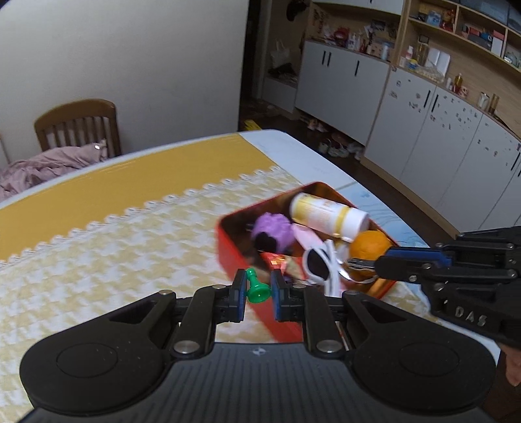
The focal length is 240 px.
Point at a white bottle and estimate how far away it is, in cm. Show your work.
Pixel: (327, 215)
Opposite edges: (323, 233), (334, 201)
Apparent size = √((334 − 323)² + (233 − 201)²) = 34 px
Physical size ≈ 4.4 cm
Distance = focal length × physical size / apparent size = 240 × 4.4 / 34 = 31.1 cm
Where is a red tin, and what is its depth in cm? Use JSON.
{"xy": [228, 257], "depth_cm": 26.6}
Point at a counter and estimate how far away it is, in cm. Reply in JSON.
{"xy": [373, 57], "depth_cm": 153.7}
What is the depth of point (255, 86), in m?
2.846
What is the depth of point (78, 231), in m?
0.308
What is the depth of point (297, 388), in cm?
4.5
